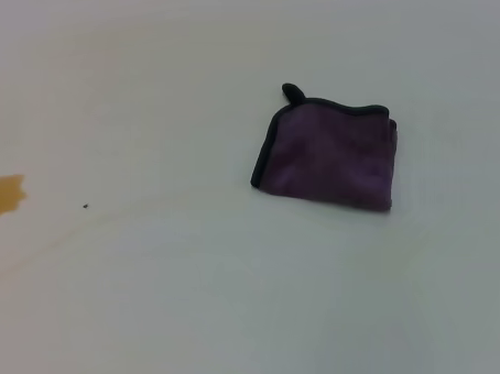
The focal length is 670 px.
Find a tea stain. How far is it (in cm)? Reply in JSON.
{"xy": [1, 194], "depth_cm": 57.7}
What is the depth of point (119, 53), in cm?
67.2
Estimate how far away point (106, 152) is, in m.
0.606
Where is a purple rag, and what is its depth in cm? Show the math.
Pixel: (326, 152)
Edges: (266, 135), (393, 166)
Apparent span = sqrt((393 - 266)^2 + (166 - 135)^2) = 131 px
Real span ≈ 11.7 cm
Depth = focal length * real span / apparent span = 670 * 11.7 / 131 = 59.8 cm
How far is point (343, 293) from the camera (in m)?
0.544
